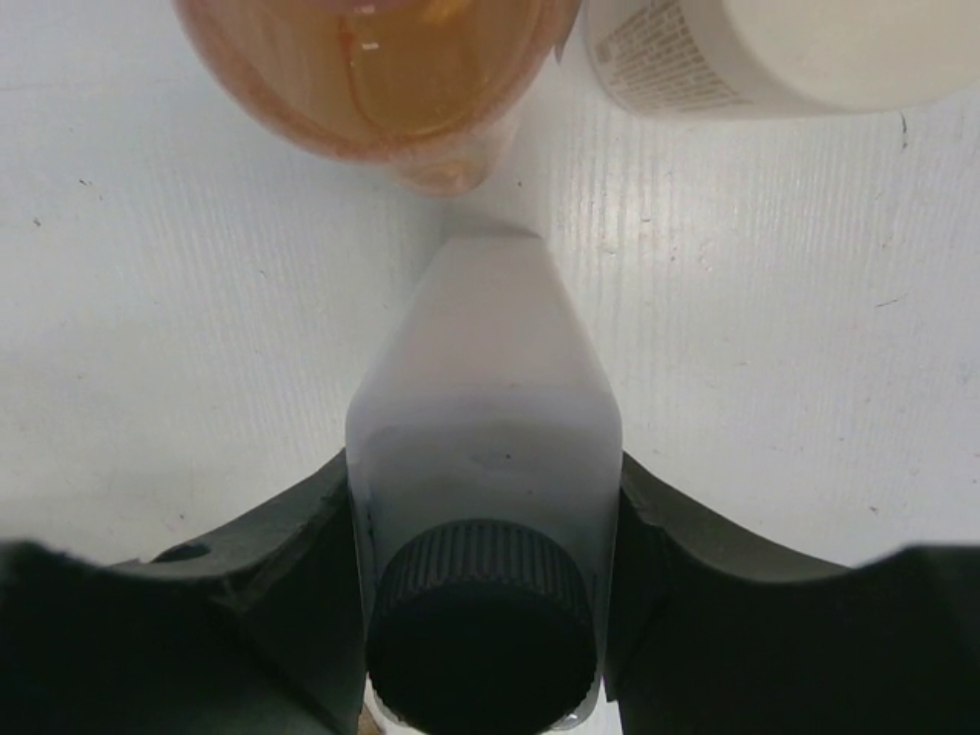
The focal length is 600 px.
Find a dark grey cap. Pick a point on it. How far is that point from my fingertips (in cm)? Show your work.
Where the fingertips would meet: pixel (486, 442), depth: about 14.9 cm
Dark grey cap: pixel (484, 636), depth: about 8.6 cm
Forward = object depth - fingertip depth = 8.6 - 14.9 = -6.3 cm
Right of the fingertips: about 0.0 cm
Down from the fingertips: about 2.1 cm
Total distance = sqrt(forward^2 + right^2 + down^2) = sqrt((-6.3)^2 + 0.0^2 + 2.1^2) = 6.6 cm
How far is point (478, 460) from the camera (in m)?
0.095
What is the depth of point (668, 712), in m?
0.077
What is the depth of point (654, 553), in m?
0.079
